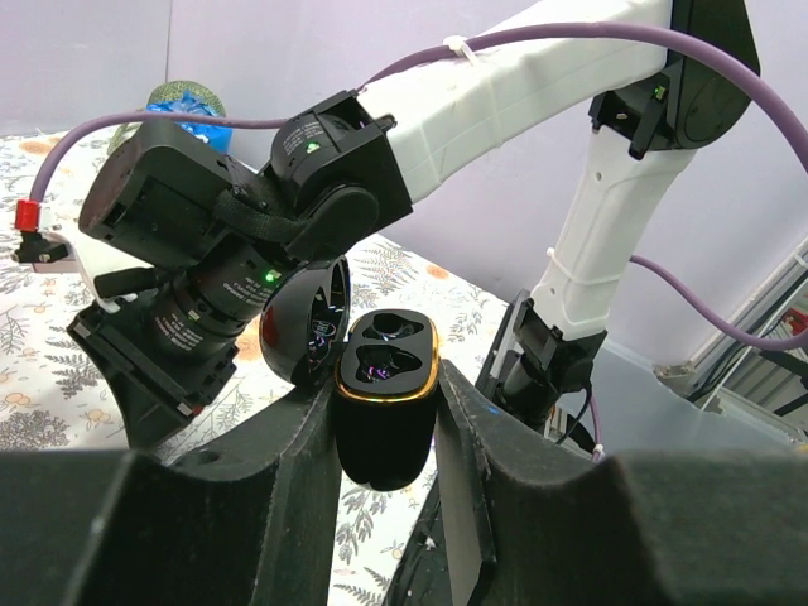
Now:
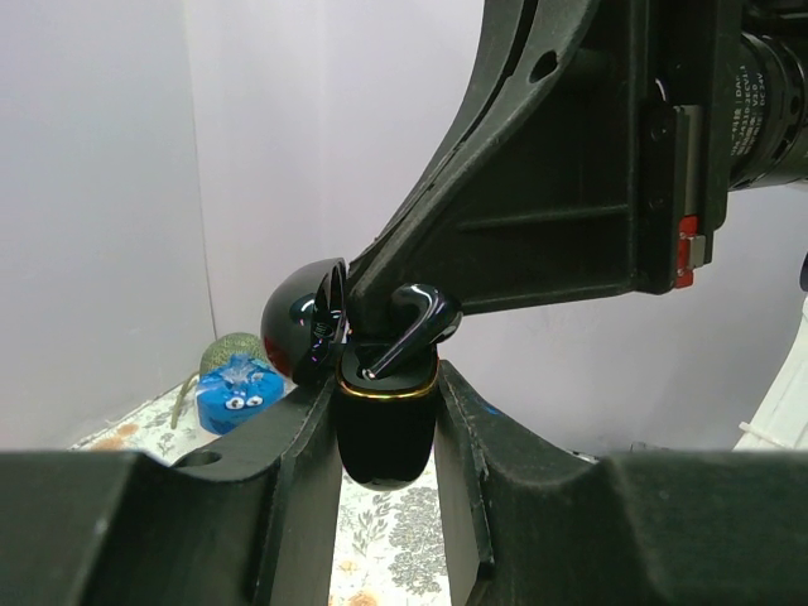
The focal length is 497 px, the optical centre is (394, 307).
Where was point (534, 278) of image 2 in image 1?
moved
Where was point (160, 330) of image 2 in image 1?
[109, 57]
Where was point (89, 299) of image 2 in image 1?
out of view
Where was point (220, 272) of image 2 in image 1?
[184, 19]
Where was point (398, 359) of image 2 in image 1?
moved
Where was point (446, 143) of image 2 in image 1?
out of view
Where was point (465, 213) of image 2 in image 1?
out of view
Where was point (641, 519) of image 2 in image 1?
on the gripper
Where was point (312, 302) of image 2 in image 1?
moved
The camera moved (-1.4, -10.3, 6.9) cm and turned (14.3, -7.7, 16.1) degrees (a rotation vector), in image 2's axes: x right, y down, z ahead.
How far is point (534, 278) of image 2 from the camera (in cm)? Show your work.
Same point in image 1: it moved, so can't triangulate
Estimated depth ~ 14.0 cm
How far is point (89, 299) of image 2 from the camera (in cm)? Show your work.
Same point in image 1: out of view, so can't triangulate
Estimated depth ~ 70.0 cm
